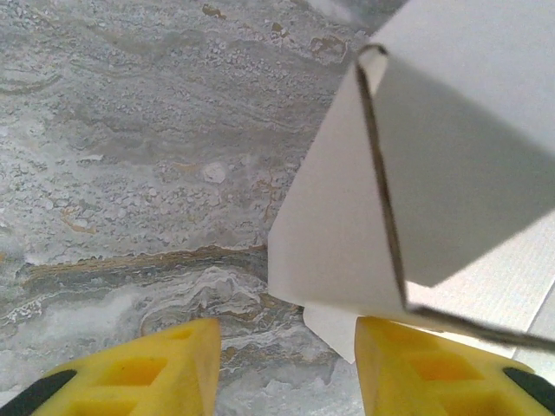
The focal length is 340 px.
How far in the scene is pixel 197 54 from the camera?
166 millimetres

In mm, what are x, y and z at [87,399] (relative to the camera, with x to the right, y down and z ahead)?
(-33, 33, 58)

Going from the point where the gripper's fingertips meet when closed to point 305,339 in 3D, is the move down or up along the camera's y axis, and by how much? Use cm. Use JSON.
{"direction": "down", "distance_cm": 2.9}

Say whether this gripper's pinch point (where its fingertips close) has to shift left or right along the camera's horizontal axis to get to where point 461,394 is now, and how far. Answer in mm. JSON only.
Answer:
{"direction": "right", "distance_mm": 29}

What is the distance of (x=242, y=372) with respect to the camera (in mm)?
157

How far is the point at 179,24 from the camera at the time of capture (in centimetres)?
16.5

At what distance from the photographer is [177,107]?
161 mm

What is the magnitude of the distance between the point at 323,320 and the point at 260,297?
0.033 metres

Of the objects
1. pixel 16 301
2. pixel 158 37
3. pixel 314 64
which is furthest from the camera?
pixel 314 64

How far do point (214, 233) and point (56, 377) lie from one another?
10.0 centimetres

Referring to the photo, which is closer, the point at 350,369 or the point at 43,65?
the point at 43,65

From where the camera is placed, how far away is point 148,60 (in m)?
0.160

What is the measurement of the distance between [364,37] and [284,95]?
0.205 feet

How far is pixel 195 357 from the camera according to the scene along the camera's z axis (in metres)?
0.071

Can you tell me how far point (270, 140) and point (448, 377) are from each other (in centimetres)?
13.0

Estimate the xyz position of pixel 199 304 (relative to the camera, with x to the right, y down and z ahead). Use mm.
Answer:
(-37, 44, 155)

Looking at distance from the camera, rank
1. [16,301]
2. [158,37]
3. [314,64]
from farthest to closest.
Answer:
[314,64]
[158,37]
[16,301]

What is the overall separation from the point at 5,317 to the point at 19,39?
11.8cm

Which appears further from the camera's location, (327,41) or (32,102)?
(327,41)

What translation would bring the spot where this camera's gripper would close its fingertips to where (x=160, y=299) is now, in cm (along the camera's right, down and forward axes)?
(-5.5, 0.5, 5.8)

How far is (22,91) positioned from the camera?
5.69 inches

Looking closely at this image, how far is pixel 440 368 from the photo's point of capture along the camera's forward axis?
71mm

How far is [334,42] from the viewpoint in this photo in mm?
187

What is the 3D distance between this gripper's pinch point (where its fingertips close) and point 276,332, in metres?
0.075

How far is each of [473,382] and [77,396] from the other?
68mm

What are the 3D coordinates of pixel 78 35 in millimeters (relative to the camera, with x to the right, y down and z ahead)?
(-92, -78, 153)
